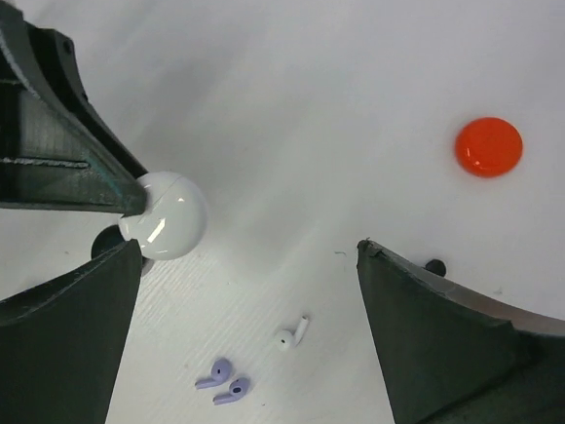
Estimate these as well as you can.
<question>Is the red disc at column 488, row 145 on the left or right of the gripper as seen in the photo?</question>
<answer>right</answer>
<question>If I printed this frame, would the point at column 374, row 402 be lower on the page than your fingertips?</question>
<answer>Yep.</answer>
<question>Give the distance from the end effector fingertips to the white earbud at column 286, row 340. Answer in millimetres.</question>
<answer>182</answer>
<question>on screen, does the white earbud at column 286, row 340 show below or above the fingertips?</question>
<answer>Below.</answer>
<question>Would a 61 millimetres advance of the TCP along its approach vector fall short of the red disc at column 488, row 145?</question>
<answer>Yep.</answer>
